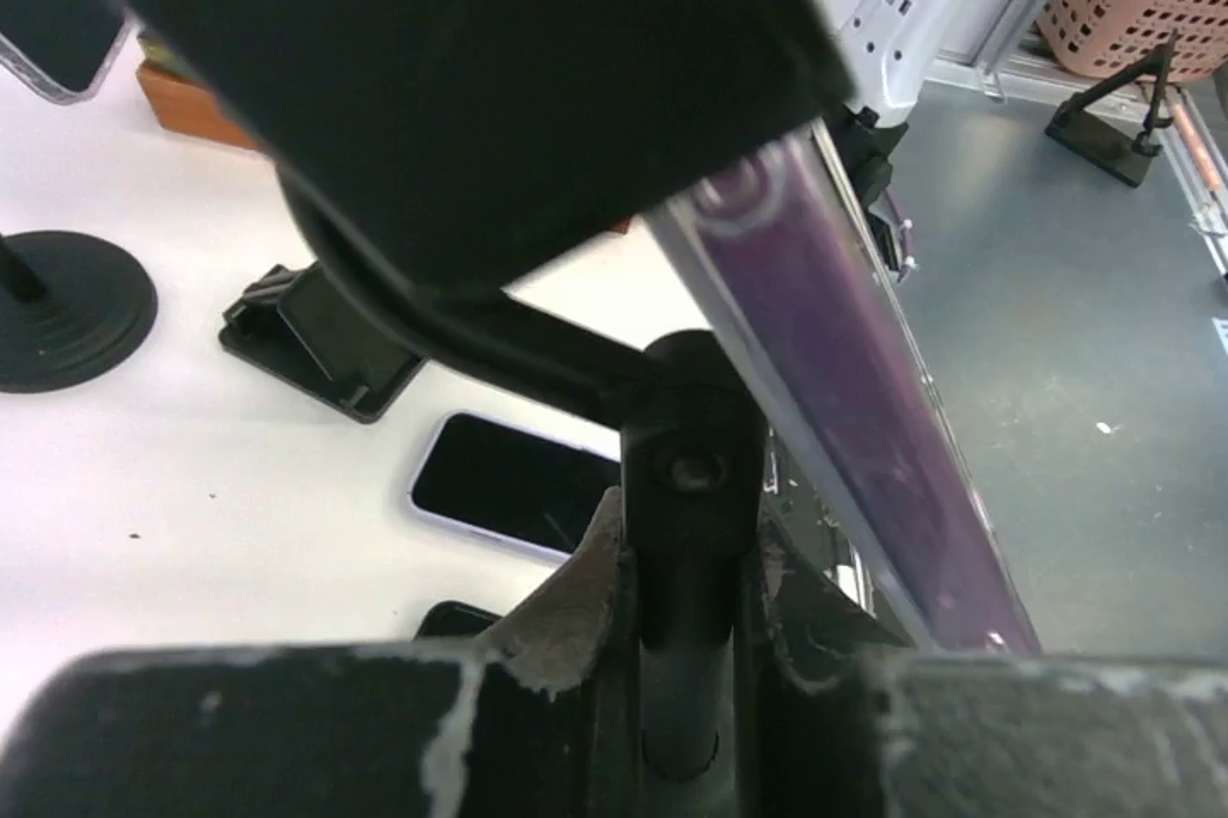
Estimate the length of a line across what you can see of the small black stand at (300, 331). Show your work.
Actual span ≈ 11.3 cm
Edges: (249, 286), (386, 408)
Span in pixels = √((386 - 249)² + (408 - 286)²) = 183 px
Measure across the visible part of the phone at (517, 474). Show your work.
Actual span ≈ 7.3 cm
Edges: (496, 543), (531, 434)
Span in pixels = √((531 - 496)² + (543 - 434)²) = 114 px
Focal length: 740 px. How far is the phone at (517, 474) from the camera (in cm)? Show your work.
Depth = focal length × actual span / span in pixels = 740 × 7.3 / 114 = 47.4 cm
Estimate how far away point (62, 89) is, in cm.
29.5
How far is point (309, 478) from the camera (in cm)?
43.8
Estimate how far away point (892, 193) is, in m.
0.681
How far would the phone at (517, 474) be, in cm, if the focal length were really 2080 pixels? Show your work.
Depth = focal length × actual span / span in pixels = 2080 × 7.3 / 114 = 133.2 cm
